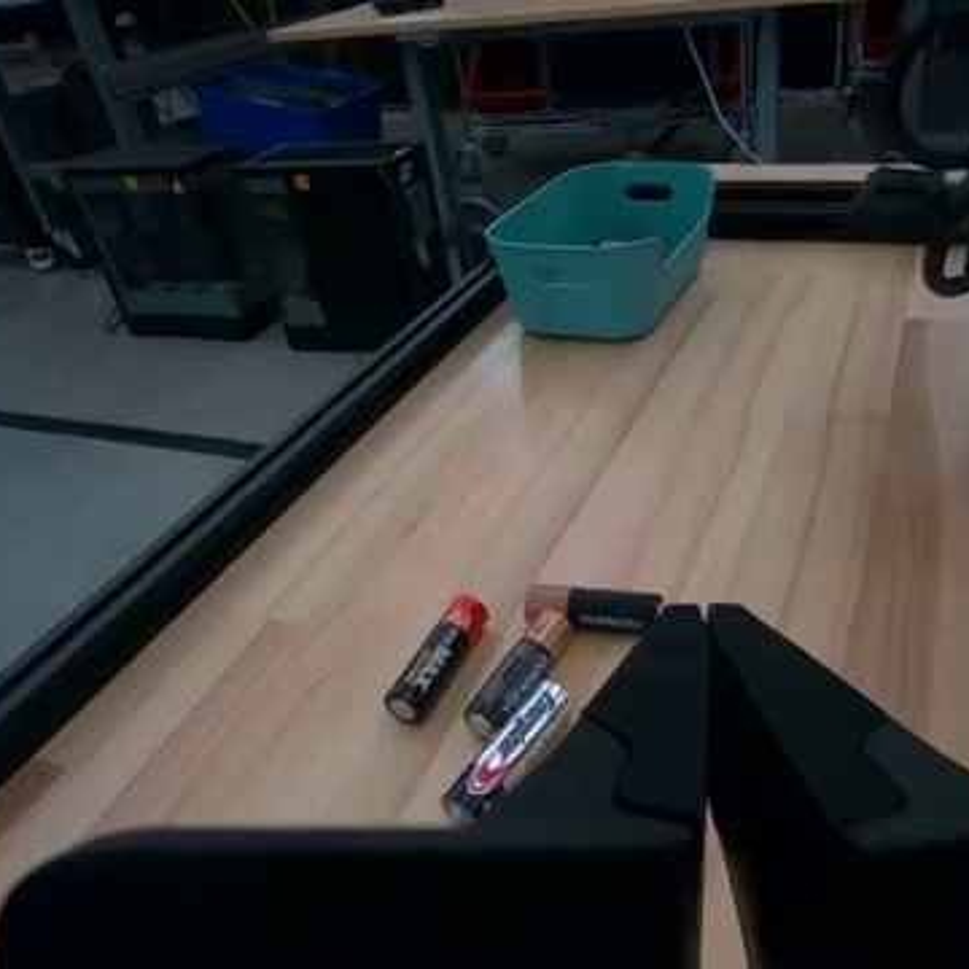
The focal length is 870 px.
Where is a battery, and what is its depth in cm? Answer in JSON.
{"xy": [453, 636], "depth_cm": 29.3}
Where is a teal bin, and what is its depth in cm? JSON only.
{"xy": [571, 286], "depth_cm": 47.5}
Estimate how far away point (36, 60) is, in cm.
316.4
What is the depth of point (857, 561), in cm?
32.5
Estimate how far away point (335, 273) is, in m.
2.428
